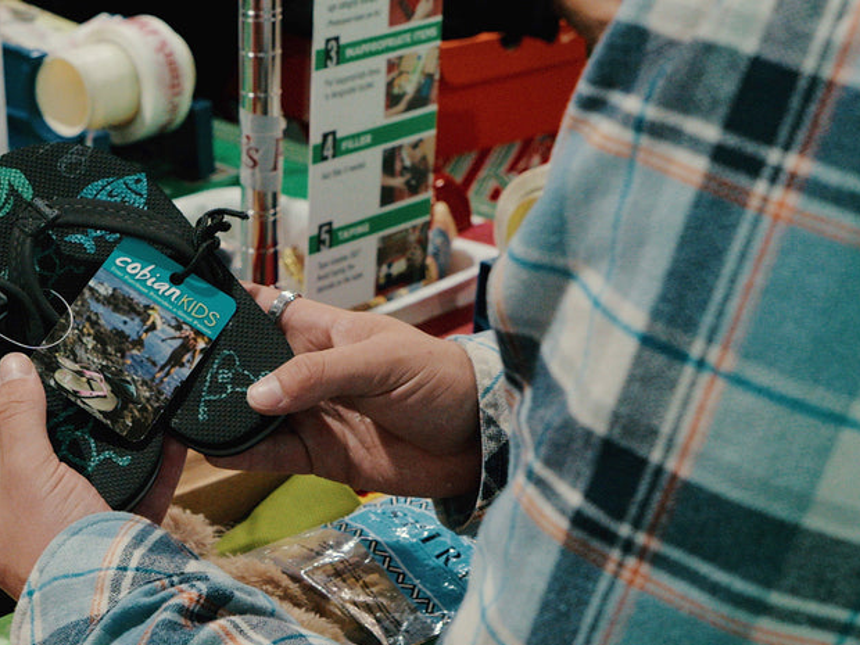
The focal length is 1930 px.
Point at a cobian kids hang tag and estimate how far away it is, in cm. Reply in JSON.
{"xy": [132, 337], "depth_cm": 90.7}
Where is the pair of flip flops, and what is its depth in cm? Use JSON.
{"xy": [14, 300], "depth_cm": 92.1}
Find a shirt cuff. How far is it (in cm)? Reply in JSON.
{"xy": [85, 592], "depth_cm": 71.2}
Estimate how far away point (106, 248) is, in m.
0.936
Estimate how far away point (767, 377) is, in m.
0.568
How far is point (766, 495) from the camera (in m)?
0.573
